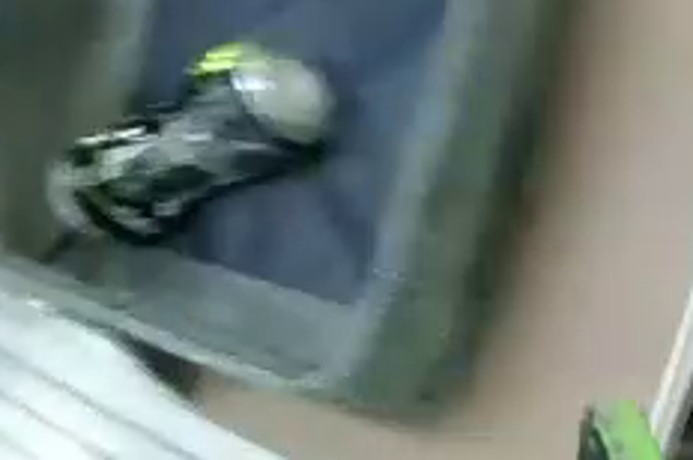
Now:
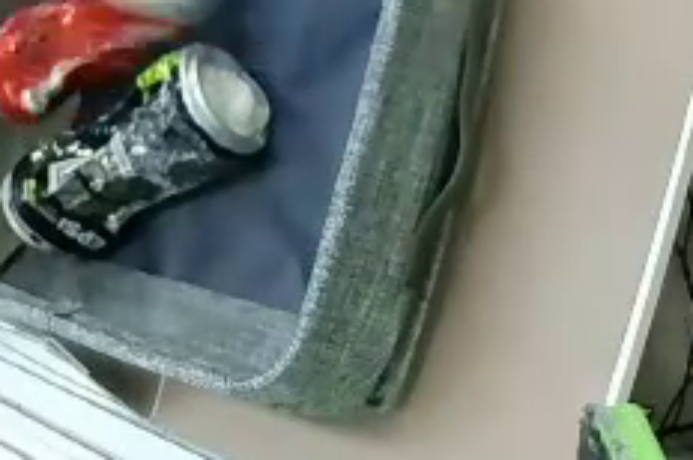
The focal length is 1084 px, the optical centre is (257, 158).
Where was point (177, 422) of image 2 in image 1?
[224, 409]
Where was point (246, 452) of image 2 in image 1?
[297, 443]
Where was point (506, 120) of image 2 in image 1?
[568, 120]
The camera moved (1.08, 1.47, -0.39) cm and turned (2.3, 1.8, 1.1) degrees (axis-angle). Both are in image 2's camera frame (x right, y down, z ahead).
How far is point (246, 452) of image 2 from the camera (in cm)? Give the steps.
Match in image 1: (297, 443)
Lens distortion: too large to triangulate
Estimated depth ≈ 48.0 cm
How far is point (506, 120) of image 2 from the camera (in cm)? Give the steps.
Match in image 1: (568, 120)
Lens distortion: too large to triangulate
Estimated depth ≈ 44.3 cm
